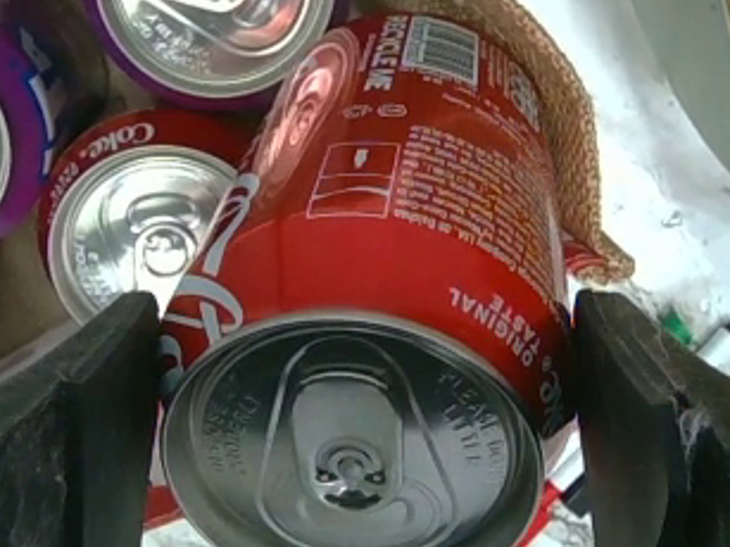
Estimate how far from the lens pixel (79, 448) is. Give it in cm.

10.2 cm.

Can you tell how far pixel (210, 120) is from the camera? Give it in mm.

229 mm.

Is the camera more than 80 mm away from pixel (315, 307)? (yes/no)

Yes.

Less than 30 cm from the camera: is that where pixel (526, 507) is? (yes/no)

Yes.

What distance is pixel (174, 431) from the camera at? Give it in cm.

12.9 cm.

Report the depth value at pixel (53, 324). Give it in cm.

34.9 cm.

